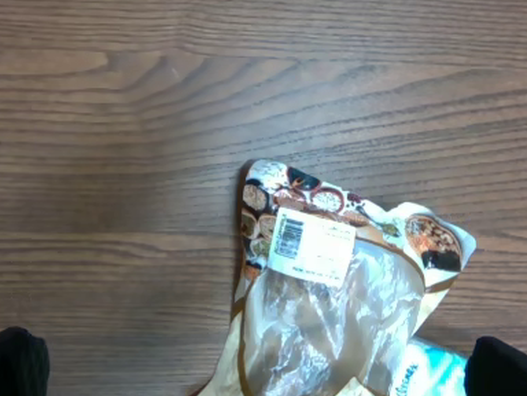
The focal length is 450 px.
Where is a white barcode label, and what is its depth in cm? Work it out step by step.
Pixel: (313, 239)
Opposite edges: (274, 238), (351, 259)
Span in pixels = √((351 − 274)² + (259 − 238)²) = 80 px
Real span ≈ 4.8 cm
Depth = focal length × real span / span in pixels = 450 × 4.8 / 80 = 27.0 cm
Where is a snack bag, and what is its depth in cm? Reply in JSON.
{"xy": [353, 266], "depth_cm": 27.1}
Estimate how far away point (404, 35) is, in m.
0.320
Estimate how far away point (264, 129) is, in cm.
31.2
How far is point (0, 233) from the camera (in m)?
0.297
